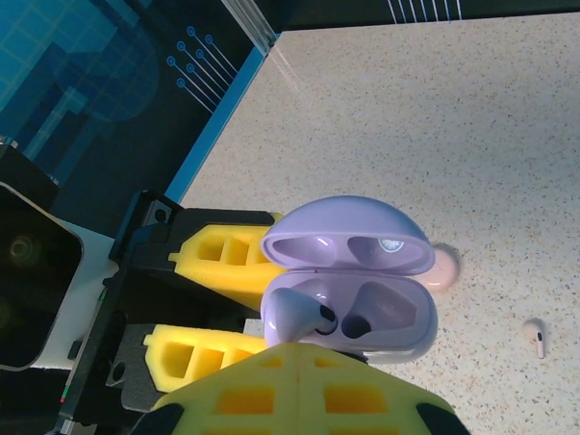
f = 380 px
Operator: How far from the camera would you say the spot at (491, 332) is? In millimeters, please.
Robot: 377 millimetres
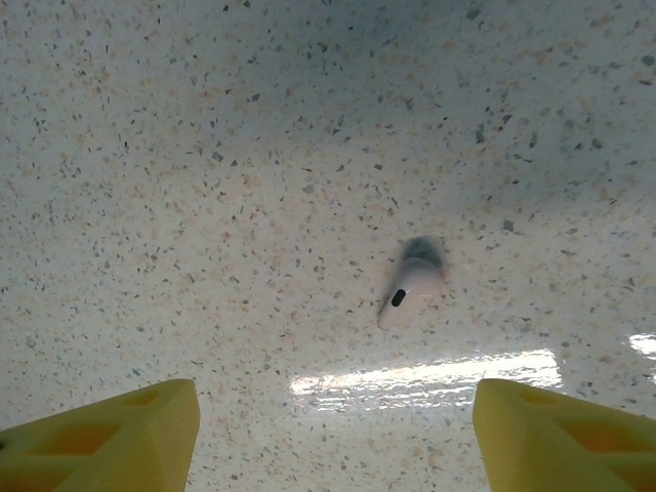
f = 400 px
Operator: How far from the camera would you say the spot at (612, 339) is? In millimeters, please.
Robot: 135 millimetres
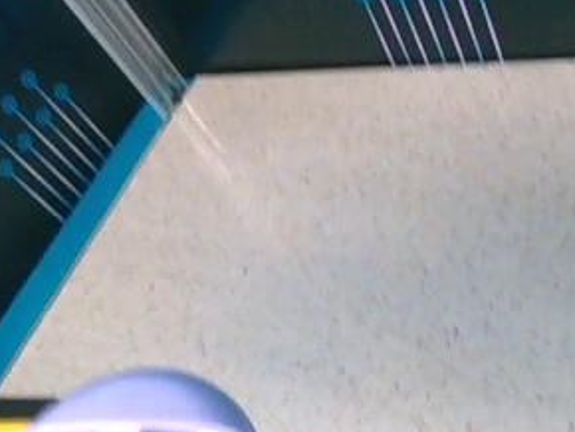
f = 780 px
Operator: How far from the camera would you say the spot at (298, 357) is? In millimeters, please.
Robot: 599 millimetres
